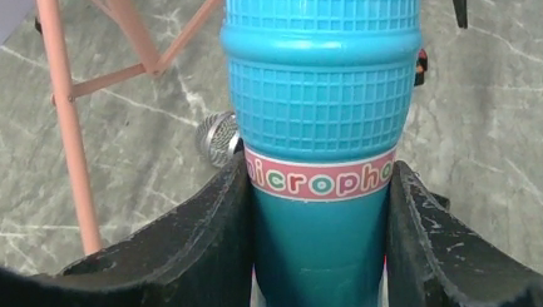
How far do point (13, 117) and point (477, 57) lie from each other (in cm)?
49.0

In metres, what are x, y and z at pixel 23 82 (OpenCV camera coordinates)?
(-0.274, -0.081, 0.642)

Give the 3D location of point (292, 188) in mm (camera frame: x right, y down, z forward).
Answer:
(5, 7, 117)

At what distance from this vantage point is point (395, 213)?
11.4 cm

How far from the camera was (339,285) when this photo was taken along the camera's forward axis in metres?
0.126

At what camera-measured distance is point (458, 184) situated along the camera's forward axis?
452 millimetres

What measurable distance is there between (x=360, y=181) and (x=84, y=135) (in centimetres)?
50.4

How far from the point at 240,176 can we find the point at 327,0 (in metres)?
0.048

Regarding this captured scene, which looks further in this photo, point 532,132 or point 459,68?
point 459,68

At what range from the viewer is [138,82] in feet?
1.985

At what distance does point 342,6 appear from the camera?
100 mm

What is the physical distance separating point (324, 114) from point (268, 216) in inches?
1.14

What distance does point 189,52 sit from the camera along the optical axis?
615 mm

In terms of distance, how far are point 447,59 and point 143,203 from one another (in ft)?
1.065

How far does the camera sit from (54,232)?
516 millimetres

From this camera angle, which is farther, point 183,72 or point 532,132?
point 183,72

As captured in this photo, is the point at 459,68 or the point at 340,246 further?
the point at 459,68

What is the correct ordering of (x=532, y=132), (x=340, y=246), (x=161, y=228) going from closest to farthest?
(x=161, y=228) < (x=340, y=246) < (x=532, y=132)

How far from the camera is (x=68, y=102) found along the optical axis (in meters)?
0.419

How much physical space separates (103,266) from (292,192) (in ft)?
0.151

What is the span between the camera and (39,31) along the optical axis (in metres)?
0.671

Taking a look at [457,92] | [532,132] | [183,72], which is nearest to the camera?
[532,132]

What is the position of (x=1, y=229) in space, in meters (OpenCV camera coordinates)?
(-0.239, 0.067, 0.530)
